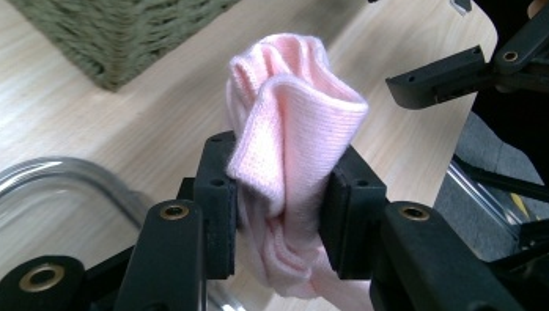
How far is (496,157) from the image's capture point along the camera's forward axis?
1327 mm

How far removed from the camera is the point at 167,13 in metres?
0.140

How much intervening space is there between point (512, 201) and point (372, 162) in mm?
1325

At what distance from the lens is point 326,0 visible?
25.7 centimetres

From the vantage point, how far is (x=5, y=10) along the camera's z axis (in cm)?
14.6

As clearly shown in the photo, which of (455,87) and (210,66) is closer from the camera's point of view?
(455,87)

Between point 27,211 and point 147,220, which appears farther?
point 27,211

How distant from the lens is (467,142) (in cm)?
128.4

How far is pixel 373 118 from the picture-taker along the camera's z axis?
23.1cm

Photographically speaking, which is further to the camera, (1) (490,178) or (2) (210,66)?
(1) (490,178)

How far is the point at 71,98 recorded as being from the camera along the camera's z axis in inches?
5.71

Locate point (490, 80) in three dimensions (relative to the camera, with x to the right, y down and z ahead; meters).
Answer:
(0.095, -0.033, 0.157)

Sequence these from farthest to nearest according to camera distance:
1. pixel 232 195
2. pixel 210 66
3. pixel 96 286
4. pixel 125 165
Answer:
1. pixel 210 66
2. pixel 125 165
3. pixel 232 195
4. pixel 96 286

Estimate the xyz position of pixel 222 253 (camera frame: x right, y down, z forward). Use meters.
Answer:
(-0.013, 0.024, 0.083)

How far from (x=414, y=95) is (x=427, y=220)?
0.106m

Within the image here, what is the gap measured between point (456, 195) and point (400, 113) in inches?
43.07

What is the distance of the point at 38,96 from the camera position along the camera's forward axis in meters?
0.139

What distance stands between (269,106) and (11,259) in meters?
0.110

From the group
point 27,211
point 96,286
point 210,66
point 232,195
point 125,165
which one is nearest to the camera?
point 96,286

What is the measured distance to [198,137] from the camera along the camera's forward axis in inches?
6.58

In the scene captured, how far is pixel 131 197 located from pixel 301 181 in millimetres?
84

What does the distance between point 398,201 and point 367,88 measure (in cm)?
17.2

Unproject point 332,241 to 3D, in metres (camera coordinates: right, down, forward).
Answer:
(0.015, 0.023, 0.090)
